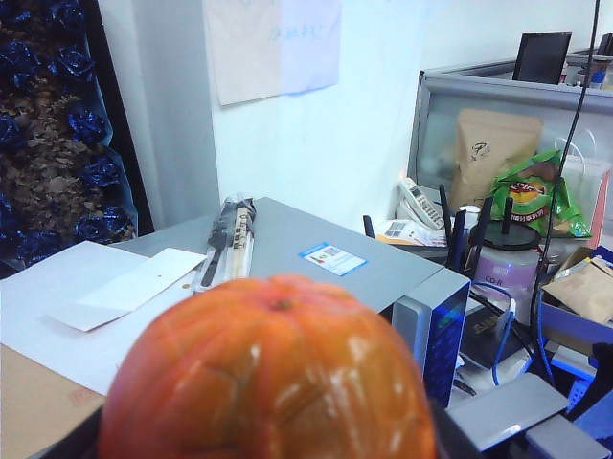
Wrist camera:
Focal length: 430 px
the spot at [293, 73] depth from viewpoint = 74.1 cm.
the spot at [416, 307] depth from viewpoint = 40.0 cm.
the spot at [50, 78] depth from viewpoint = 56.8 cm.
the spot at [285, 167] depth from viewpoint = 80.1 cm.
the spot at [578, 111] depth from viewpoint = 79.4 cm.
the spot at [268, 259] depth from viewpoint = 46.2 cm.
